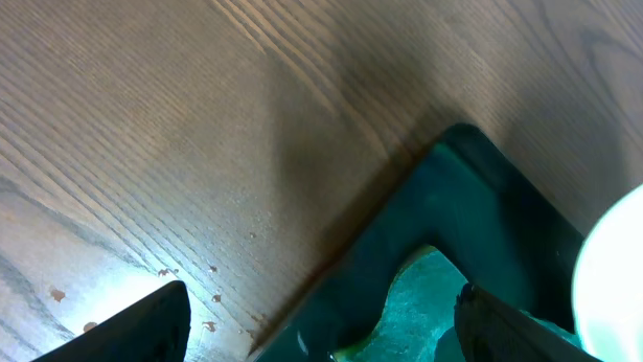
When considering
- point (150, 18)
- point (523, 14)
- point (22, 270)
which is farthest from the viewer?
point (523, 14)

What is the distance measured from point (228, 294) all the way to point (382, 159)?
0.162 m

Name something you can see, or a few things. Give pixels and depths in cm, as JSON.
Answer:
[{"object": "green sponge", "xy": [426, 306], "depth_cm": 25.3}]

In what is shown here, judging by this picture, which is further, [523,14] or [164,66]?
[523,14]

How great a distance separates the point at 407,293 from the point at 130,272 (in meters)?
0.201

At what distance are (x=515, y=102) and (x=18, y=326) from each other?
1.426 ft

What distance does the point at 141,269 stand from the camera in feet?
0.789

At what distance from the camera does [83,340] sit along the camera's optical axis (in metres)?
0.061

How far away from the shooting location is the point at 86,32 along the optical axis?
245 mm

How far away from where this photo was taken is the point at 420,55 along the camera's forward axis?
305 millimetres

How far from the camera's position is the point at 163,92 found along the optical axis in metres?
0.254

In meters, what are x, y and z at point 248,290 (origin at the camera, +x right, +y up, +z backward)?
(-0.055, -0.082, -0.256)

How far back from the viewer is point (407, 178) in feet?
0.929

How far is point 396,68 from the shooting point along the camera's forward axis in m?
0.299

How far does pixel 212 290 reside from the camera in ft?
0.821

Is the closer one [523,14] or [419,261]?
[419,261]

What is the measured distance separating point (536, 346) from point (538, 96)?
0.340m

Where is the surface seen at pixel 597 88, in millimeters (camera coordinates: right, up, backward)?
(287, 96, -347)
